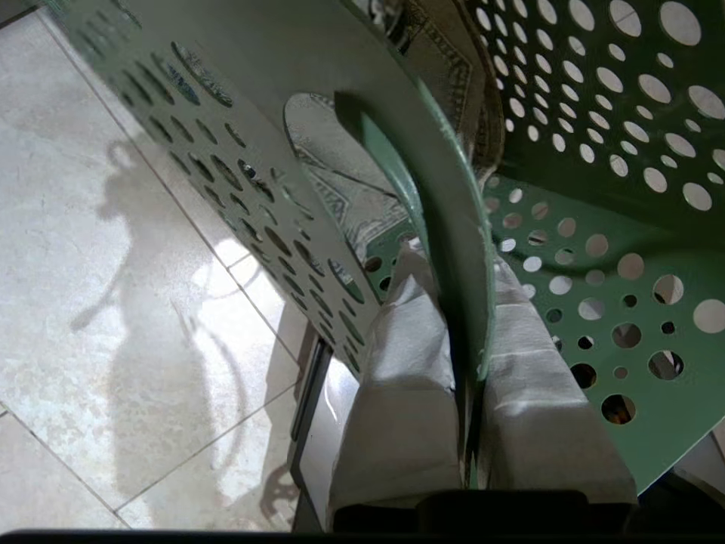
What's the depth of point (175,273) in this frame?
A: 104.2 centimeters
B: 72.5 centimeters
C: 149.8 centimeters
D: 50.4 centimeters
B
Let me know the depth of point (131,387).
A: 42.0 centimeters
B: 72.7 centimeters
B
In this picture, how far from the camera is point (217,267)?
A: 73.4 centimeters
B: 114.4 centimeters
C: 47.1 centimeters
A
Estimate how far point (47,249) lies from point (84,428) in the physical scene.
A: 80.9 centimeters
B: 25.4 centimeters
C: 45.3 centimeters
B
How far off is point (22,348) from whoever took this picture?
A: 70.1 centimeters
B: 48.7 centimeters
A
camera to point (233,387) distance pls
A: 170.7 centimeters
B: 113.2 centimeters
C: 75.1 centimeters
C
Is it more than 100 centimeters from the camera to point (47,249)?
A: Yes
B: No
B
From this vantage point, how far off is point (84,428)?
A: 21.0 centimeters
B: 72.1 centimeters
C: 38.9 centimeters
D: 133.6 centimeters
B
